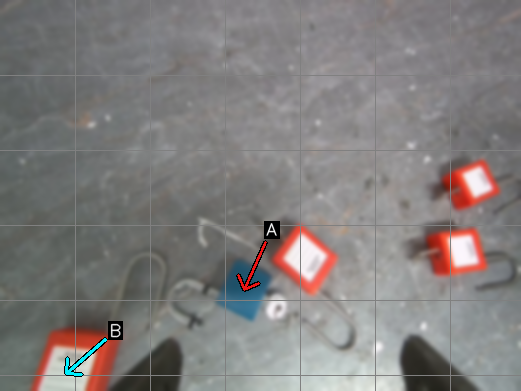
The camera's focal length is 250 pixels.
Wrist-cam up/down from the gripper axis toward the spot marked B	down
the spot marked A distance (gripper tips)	0.117m
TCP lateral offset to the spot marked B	left by 0.149m
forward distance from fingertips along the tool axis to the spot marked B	0.044m
